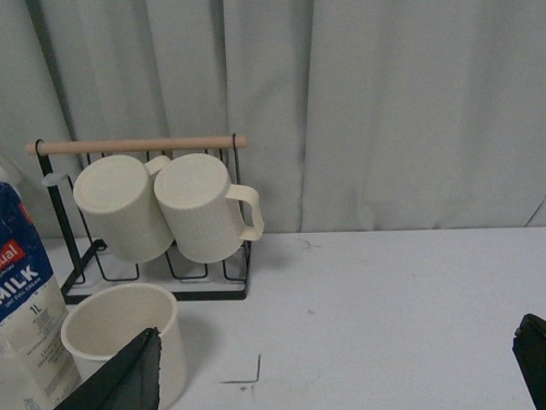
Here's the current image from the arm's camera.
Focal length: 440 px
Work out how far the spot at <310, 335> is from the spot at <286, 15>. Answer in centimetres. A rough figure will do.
35 cm
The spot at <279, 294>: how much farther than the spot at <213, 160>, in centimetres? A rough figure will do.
7 cm
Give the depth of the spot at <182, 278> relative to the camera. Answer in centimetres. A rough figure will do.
54 cm
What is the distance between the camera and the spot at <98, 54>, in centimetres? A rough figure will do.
49 cm
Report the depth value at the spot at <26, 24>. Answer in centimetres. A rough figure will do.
49 cm
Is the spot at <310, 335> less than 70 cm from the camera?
Yep
